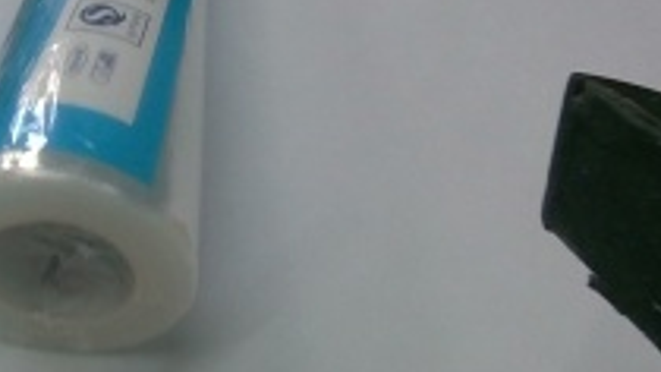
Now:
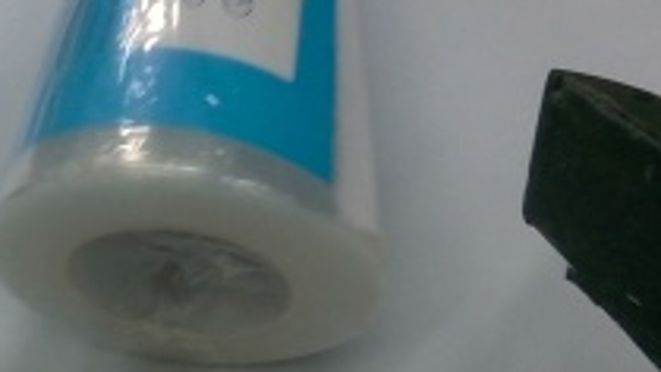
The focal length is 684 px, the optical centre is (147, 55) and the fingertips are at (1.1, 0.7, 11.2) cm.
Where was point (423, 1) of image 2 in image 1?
[277, 87]
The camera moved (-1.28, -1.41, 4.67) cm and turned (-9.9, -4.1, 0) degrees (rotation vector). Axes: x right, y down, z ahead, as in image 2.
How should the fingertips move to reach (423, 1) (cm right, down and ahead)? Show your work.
Same point in image 1: (277, 87)
Lens distortion: small
With the camera's turn undone = (277, 87) rotated by (9.9, 4.1, 0) degrees = (330, -32)
Parallax in x = 330 - 423 = -93 px
Pixels from centre = 330 - 147 = 183 px
Depth = (focal length * move right - pixels from centre * move ahead) / parallax = (684 * (-1.28) - 183 * 4.67) / (-93) = (-875.52 - 854.61) / (-93) = -1730.13 / (-93) = 18.6 cm
Right of the camera = (x - centre x) * depth / focal length = (423 - 147) * 18.6 / 684 = 7.5 cm
Down from the camera = (y - centre y) * depth / focal length = (1 - 55) * 18.6 / 684 = -1.5 cm
Offset = (right, down, depth) - fingertips = (7.5, -1.5, 18.6) - (1.1, 0.7, 11.2) = (6.4, -2.2, 7.4) cm
Between the fingers? no
